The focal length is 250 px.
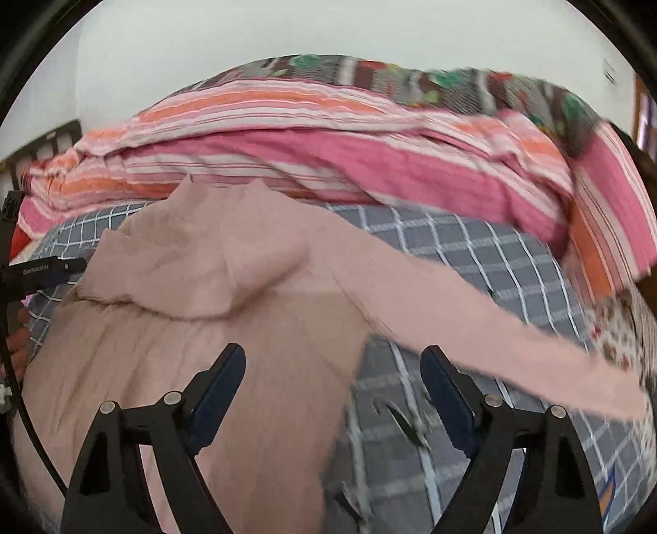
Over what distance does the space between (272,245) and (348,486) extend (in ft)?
0.758

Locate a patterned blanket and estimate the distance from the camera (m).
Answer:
(452, 86), 0.331 m

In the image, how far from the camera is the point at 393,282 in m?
0.236

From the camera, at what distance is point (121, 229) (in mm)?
279

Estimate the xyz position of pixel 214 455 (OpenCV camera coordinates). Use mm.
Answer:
(-68, 100, 107)

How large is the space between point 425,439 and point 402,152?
1.055 ft

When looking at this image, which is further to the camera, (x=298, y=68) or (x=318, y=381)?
(x=298, y=68)

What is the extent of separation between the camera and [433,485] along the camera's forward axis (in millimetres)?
102

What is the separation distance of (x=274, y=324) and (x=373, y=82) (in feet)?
1.471

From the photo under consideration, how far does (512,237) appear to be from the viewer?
277 millimetres

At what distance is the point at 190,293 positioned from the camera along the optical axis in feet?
0.689

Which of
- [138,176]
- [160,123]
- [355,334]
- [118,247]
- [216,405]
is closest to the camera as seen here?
[216,405]

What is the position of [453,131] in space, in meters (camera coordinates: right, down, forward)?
(0.169, -0.210, 0.283)

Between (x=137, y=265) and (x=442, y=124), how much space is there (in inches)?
17.34

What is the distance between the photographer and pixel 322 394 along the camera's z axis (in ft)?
0.498

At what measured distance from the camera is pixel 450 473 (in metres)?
0.107

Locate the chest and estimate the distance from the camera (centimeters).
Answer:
(301,311), 20.5 centimeters

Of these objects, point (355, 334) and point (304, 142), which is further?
point (304, 142)

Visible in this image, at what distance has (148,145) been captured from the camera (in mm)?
317
